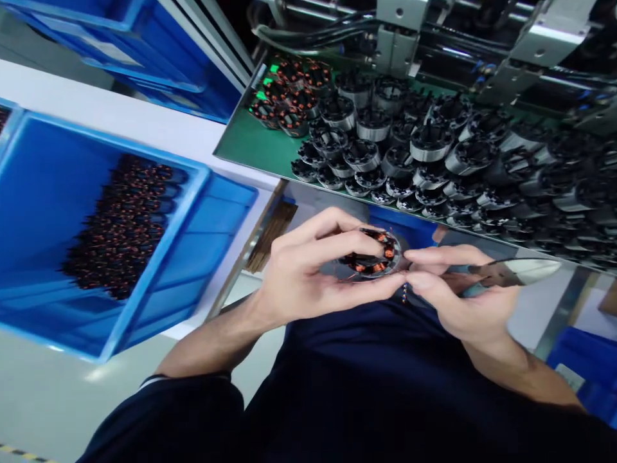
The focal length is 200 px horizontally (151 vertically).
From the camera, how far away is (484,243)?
370mm

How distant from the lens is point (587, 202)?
0.527 feet

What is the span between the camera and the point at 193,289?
547mm

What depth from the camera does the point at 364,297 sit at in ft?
0.490

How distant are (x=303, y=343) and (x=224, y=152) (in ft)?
1.639

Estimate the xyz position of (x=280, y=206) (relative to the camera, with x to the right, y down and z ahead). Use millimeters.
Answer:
(-99, -126, 830)

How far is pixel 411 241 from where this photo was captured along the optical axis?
108.2cm

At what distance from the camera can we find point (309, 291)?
0.515 ft

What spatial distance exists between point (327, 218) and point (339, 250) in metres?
0.039

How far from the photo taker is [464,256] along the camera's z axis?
12.0 cm

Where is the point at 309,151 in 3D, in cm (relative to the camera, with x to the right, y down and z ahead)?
(0.4, -16.8, 33.1)

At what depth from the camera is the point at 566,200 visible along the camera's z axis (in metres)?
0.177

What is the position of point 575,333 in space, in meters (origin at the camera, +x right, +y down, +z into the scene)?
(0.611, 0.319, 0.322)

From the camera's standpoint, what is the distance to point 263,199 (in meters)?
0.542
